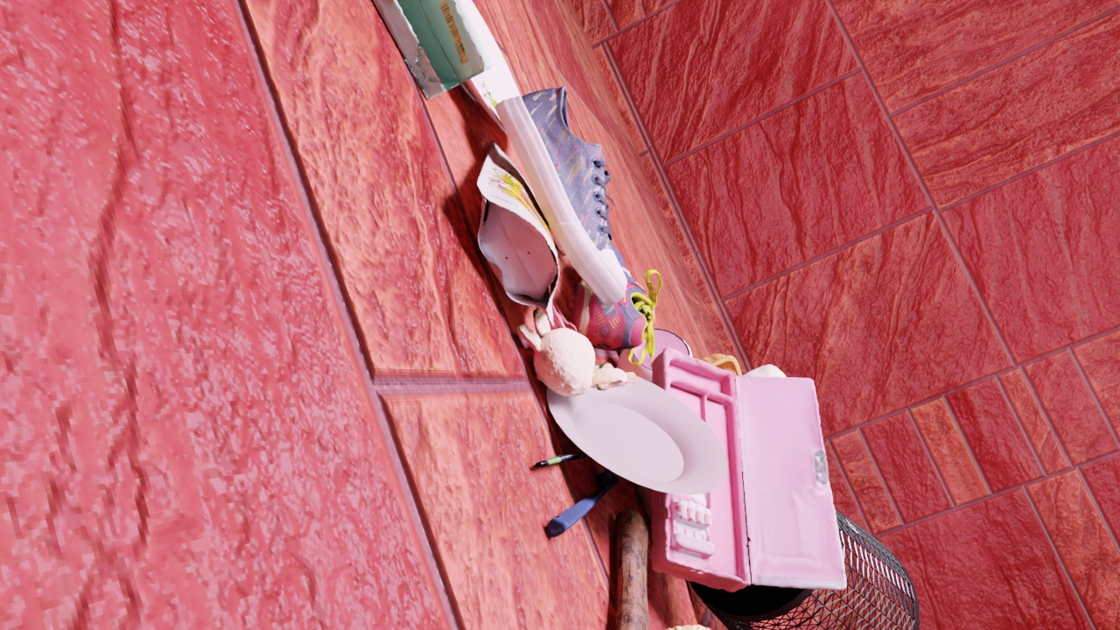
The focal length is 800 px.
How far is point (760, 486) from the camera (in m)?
0.75
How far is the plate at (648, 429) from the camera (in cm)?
70.6
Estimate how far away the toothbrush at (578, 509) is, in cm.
64.4
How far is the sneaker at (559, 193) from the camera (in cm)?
79.3
